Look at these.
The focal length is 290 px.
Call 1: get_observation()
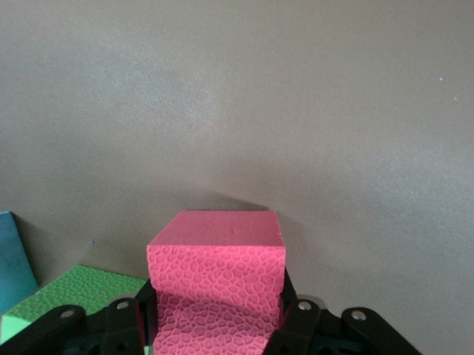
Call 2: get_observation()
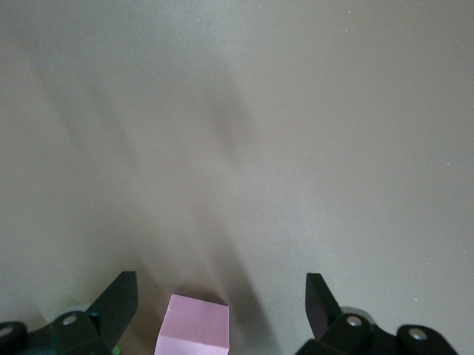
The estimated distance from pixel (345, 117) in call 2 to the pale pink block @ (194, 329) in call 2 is 240 mm.
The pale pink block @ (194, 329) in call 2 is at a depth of 259 mm.
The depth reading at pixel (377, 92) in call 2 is 264 mm.
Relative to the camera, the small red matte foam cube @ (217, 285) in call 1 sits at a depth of 124 mm.
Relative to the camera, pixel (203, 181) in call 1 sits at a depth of 185 mm.
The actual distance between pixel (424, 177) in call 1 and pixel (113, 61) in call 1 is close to 207 mm.
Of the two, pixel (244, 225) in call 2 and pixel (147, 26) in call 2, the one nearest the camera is pixel (147, 26) in call 2.
